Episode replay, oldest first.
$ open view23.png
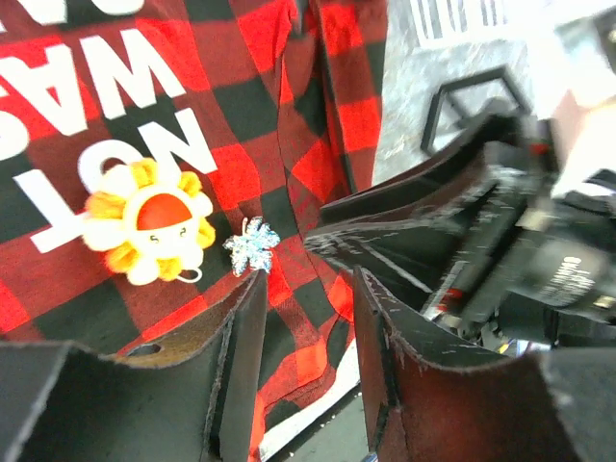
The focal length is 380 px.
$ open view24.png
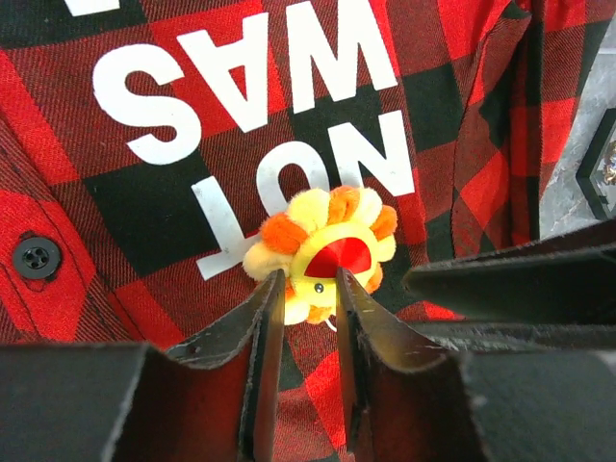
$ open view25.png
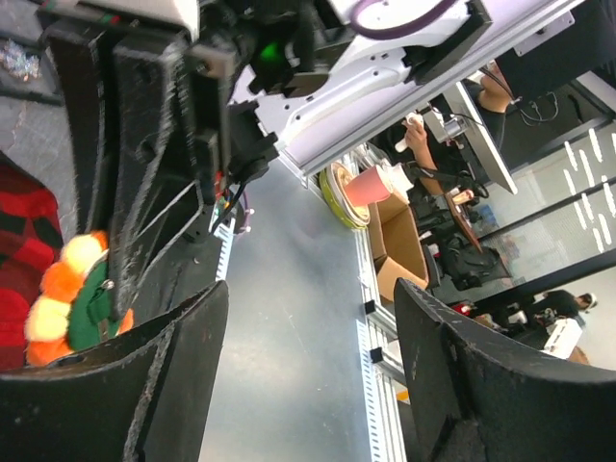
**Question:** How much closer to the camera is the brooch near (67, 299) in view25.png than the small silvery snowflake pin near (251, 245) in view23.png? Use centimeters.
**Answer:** 8.5 cm

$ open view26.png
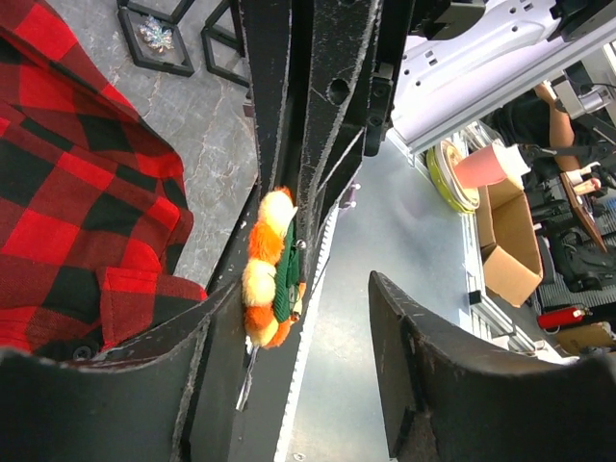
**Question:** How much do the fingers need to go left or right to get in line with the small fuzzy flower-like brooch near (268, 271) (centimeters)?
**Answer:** left: 1.6 cm

